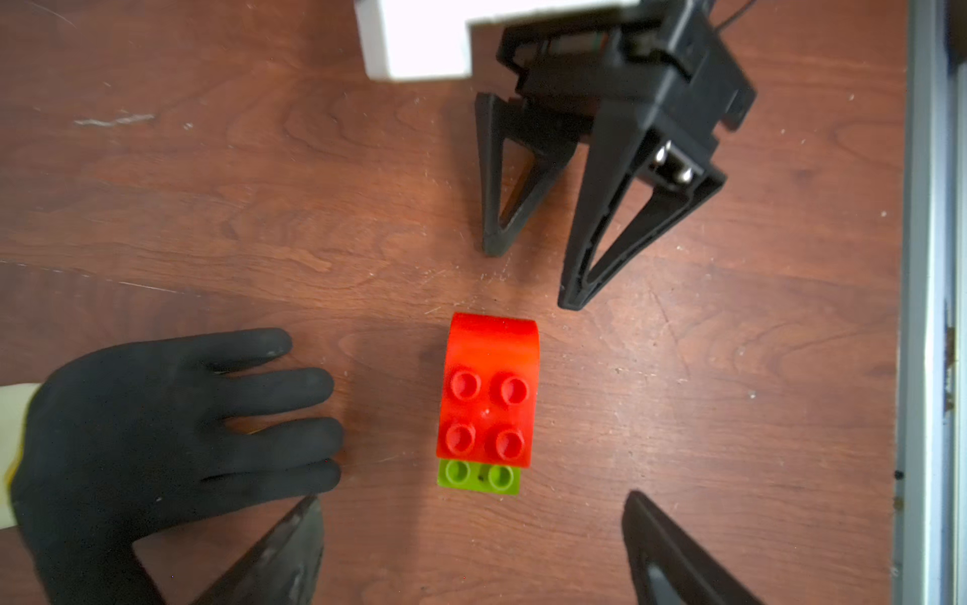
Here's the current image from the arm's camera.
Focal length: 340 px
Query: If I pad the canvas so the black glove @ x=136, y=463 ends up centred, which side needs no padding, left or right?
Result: right
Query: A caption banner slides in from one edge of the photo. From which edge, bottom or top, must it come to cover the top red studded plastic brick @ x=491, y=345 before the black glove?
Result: top
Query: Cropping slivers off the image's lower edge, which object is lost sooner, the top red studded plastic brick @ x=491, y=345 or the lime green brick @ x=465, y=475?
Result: the lime green brick
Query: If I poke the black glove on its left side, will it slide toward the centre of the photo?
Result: yes
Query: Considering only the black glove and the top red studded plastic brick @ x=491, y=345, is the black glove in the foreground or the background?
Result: the background
